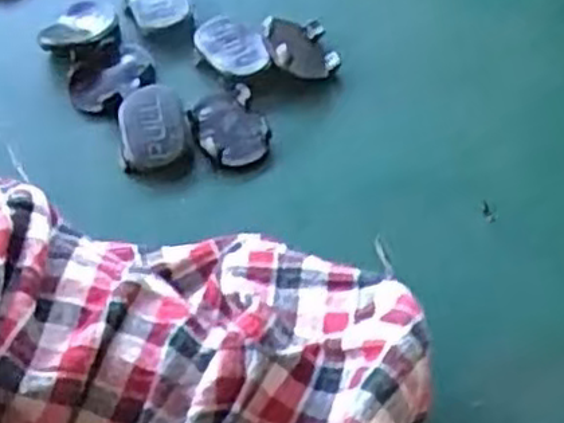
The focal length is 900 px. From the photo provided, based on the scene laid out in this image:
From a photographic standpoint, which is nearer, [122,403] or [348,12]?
[122,403]

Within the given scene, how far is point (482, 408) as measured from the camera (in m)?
0.338

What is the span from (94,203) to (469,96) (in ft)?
0.579

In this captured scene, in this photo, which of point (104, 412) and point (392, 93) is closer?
point (104, 412)

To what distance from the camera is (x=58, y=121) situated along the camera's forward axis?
1.383 ft

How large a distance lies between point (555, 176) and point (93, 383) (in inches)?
8.93

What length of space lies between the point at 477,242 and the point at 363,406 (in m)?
0.146

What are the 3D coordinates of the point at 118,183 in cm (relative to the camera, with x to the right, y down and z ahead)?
(-7.3, -1.3, 40.0)

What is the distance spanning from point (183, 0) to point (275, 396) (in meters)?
0.242

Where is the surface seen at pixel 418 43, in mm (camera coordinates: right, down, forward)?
(65, -81, 437)

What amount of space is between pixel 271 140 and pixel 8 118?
0.126m

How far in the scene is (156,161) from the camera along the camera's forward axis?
1.304 feet

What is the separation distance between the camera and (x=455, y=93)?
1.365ft

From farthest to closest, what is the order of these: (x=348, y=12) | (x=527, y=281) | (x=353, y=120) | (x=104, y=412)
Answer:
(x=348, y=12)
(x=353, y=120)
(x=527, y=281)
(x=104, y=412)

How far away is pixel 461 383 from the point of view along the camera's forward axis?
1.124 feet

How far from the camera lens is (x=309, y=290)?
1.023 feet

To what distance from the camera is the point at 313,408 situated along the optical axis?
276 mm

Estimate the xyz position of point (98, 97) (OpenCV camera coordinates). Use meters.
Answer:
(-0.085, -0.053, 0.418)

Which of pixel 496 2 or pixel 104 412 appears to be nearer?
pixel 104 412

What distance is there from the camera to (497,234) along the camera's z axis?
382 mm

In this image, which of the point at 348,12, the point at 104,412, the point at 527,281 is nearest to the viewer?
the point at 104,412

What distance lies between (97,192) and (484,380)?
18.3cm

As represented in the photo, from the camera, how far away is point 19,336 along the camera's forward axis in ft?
0.871
